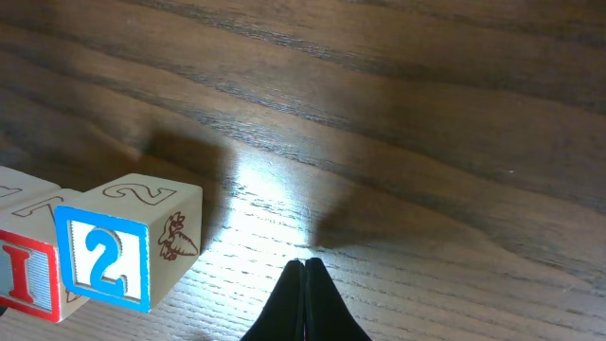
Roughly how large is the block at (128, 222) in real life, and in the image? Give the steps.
Physical span ≈ 4.1 cm
Edges: (113, 303), (138, 174)
Apparent span = sqrt((138 - 113)^2 + (303 - 174)^2) = 131 px
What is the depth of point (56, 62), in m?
0.106
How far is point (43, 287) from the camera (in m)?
0.093
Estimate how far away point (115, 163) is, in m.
0.112
